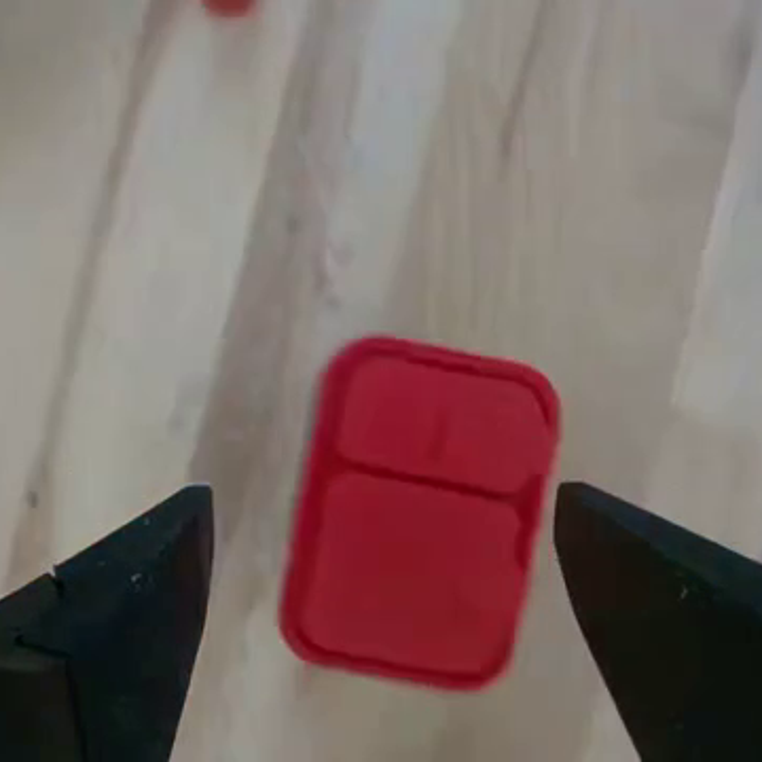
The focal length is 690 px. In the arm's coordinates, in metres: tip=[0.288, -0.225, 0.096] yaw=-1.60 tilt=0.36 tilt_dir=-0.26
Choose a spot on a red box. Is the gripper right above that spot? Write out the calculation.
Red box: pixel (434, 434)
Where the gripper would land: (364, 491)
Error right in the image ≈ 0.013 m
Error up in the image ≈ 0.010 m
Image right, in the arm's axes = (cos(yaw), sin(yaw)) = (cos(-1.60), sin(-1.60)) = (-0.029, -1.000)
Image up, in the arm's axes = (-sin(yaw), cos(yaw)) = (1.000, -0.029)
Move = error right × image right + error up × image up = 0.013 × (-0.029, -1.000) + 0.010 × (1.000, -0.029) = (0.010, -0.013) m
Goal = tip + move = (0.288, -0.225) + (0.010, -0.013) = (0.298, -0.238) m
Length of the move = √(0.010² + (-0.013)²) = 0.016 m
Lined up (within 0.02 m)? 0.016 < 0.02, so yes
